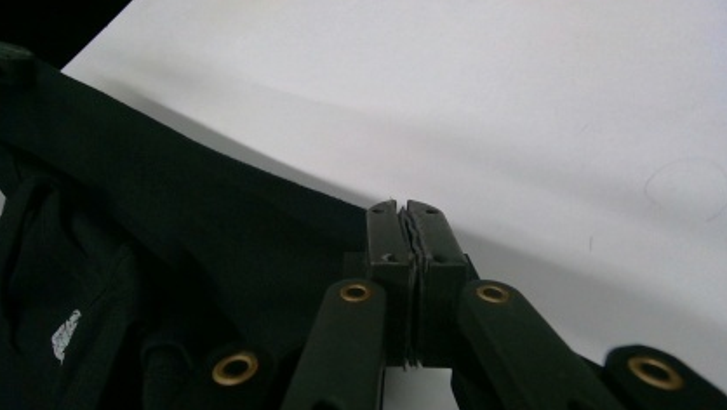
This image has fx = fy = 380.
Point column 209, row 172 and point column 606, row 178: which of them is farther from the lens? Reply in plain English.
Point column 209, row 172 lies farther out.
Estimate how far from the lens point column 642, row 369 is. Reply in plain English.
It's about 5.4 cm away.
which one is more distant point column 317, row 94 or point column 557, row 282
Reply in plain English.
It would be point column 317, row 94.
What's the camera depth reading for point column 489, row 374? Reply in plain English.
Looks like 5.6 cm.
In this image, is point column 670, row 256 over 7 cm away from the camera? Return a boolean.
True
